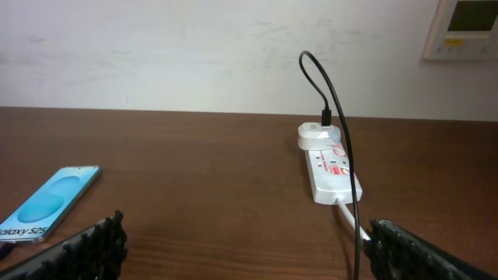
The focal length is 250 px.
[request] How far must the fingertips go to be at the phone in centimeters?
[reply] Approx. 34.9 centimeters
